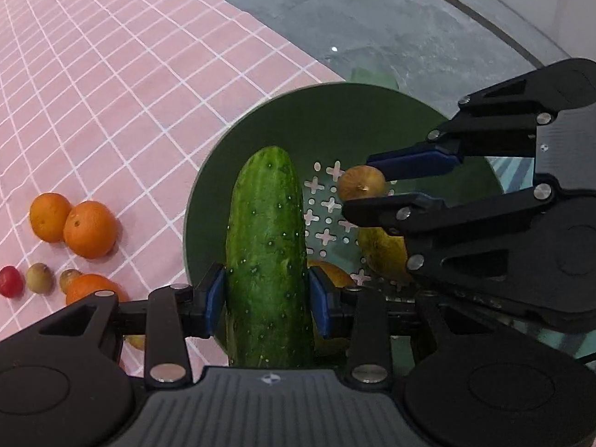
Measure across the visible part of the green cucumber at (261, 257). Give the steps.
Physical size ≈ 3.4 cm
Opposite edges: (226, 259), (306, 256)
Size in the image = √((306 - 226)² + (259 - 256)²) = 80 px
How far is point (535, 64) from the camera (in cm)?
80.6
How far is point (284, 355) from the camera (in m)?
0.121
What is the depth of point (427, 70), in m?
0.807
